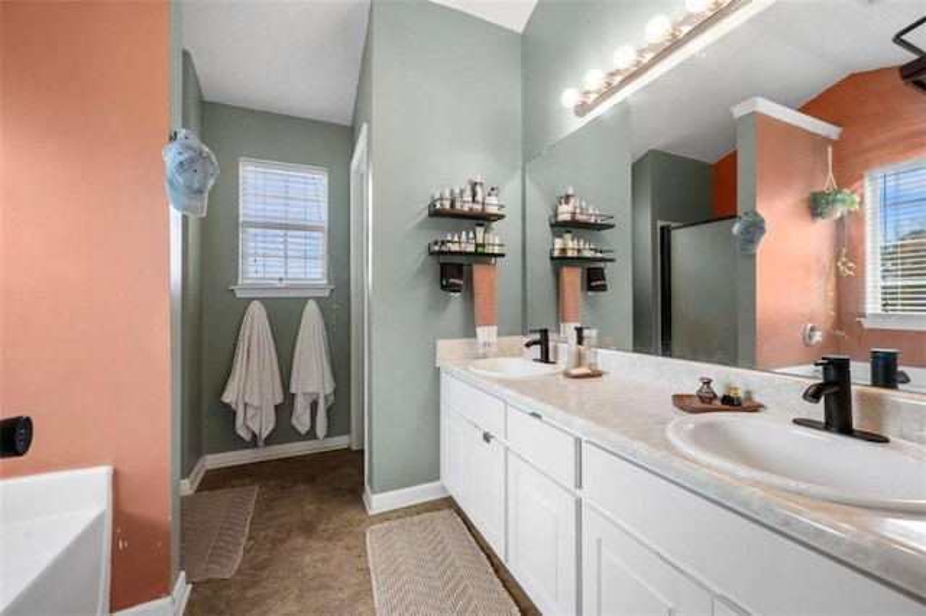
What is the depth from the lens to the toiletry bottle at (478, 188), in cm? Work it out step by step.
Edges: (478, 176), (478, 204)
Real size across the view ≈ 16.2 cm
Size in the image = 204 - 176 = 28 px
Focal length ≈ 360 px
Distance from the camera = focal length * real size / size in the image = 360 * 16.2 / 28 = 208.3 cm
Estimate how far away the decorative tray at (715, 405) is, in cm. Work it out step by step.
Edges: (671, 400), (764, 408)
Real size across the view ≈ 28.6 cm
Size in the image = sqrt((764 - 671)^2 + (408 - 400)^2) = 93 px
Distance from the camera = focal length * real size / size in the image = 360 * 28.6 / 93 = 110.7 cm
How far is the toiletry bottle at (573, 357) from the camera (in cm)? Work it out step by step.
Edges: (573, 342), (571, 369)
Real size across the view ≈ 13.2 cm
Size in the image = sqrt((573 - 571)^2 + (369 - 342)^2) = 27 px
Distance from the camera = focal length * real size / size in the image = 360 * 13.2 / 27 = 176.0 cm
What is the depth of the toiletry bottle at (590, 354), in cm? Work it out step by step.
Edges: (590, 337), (590, 370)
Real size across the view ≈ 15.7 cm
Size in the image = 370 - 337 = 33 px
Distance from the camera = focal length * real size / size in the image = 360 * 15.7 / 33 = 171.3 cm
